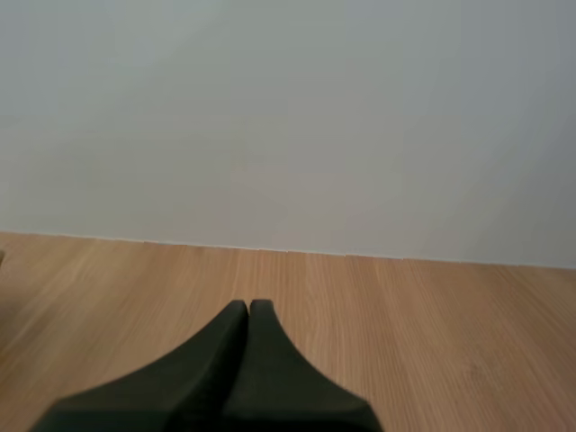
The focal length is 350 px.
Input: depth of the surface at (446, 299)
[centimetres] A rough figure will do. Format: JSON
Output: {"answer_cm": 37}
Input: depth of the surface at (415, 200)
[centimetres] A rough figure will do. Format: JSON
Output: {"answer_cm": 40}
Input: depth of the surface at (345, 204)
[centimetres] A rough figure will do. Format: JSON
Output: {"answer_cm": 40}
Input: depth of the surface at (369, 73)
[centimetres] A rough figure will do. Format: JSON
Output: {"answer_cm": 33}
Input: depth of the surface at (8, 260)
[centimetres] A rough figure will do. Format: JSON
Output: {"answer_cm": 39}
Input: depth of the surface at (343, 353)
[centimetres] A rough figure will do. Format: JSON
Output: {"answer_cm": 30}
